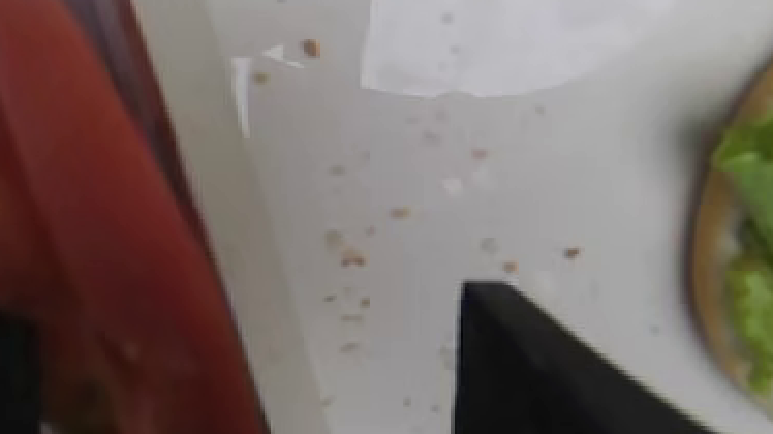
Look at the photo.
[request] Is the tool tip left of the red tomato slice at column 139, row 269?
[A] Yes [B] No
[reply] [B]
[request] My camera shows the red tomato slice at column 139, row 269; should I move up or down in this frame to point straight at it?
[A] up [B] down
[reply] [A]
